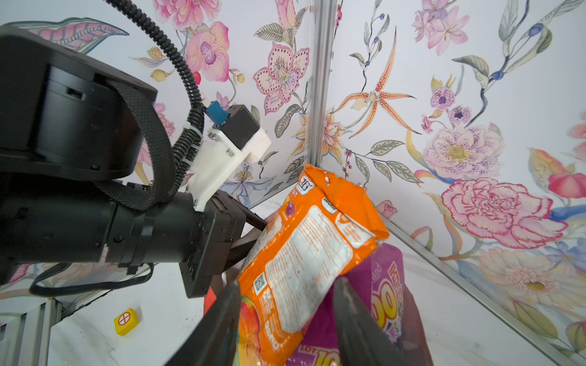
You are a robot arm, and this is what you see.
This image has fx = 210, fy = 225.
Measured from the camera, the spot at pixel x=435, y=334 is 37.8 cm away.
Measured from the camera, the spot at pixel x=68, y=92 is 9.1 cm away.
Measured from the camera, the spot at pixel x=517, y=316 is 41.4 cm away.
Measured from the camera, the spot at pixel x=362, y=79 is 48.3 cm away.
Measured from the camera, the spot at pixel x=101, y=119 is 10.0 cm away.
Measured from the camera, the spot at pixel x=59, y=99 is 9.0 cm away.
